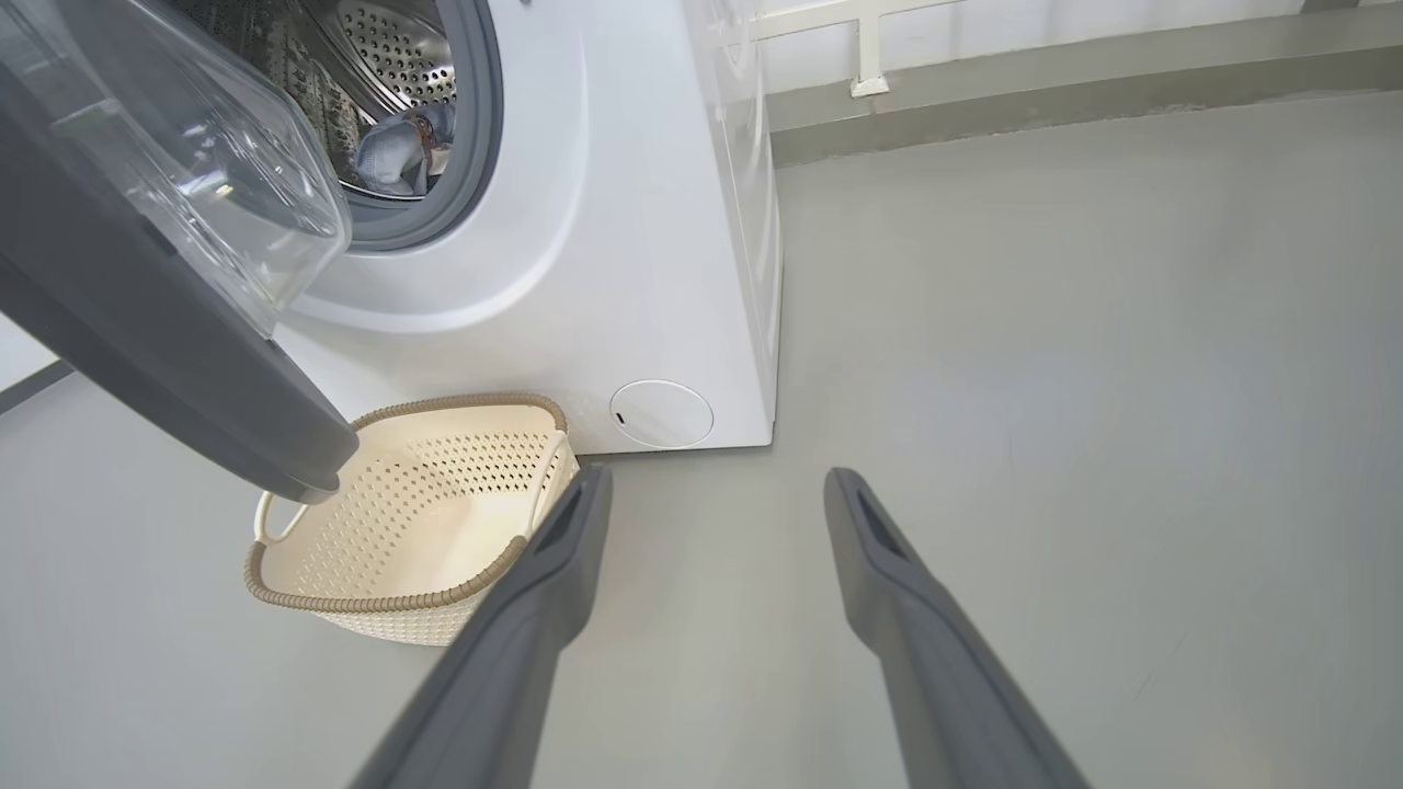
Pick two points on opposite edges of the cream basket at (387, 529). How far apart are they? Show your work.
True size ≈ 23.6 cm
Opposite edges: (320, 615), (493, 394)
Size in the image = √((493 - 320)² + (615 - 394)²) = 281 px
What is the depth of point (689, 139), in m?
0.349
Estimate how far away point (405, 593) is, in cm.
57.5
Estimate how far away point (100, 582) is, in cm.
69.1
